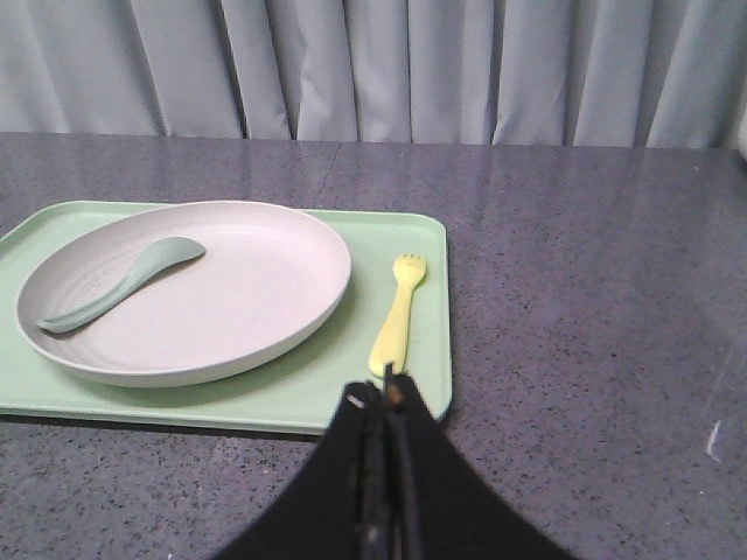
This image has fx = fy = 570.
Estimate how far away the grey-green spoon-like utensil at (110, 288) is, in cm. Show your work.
Real size: about 13.4 cm
Endpoints: (45, 328), (192, 240)
Apparent size = sqrt((192 - 45)^2 + (328 - 240)^2) = 171 px
Depth = focal length * real size / apparent size = 570 * 13.4 / 171 = 44.7 cm
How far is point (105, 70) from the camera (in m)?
0.74
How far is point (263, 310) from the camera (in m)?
0.41
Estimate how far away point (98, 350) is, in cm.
37.5
